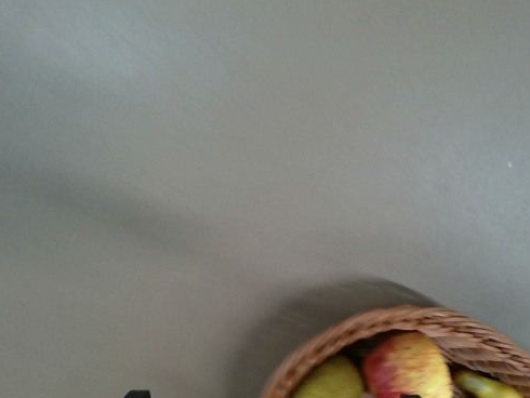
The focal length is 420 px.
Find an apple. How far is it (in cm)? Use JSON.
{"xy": [409, 372], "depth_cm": 30.4}
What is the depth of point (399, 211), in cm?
35.5
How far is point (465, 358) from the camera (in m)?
0.36
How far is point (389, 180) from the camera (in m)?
0.35
